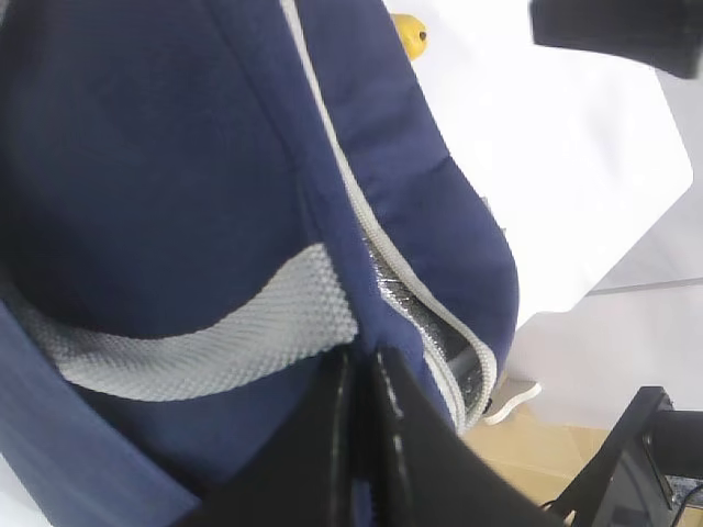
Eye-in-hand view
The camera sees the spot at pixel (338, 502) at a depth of 6.5 cm.
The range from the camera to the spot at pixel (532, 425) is 150.6 cm.
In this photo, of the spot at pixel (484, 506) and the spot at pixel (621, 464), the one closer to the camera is the spot at pixel (484, 506).
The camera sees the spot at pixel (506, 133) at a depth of 52.1 cm.
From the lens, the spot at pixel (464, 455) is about 7.7 cm away.
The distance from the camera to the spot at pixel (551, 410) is 140.3 cm.
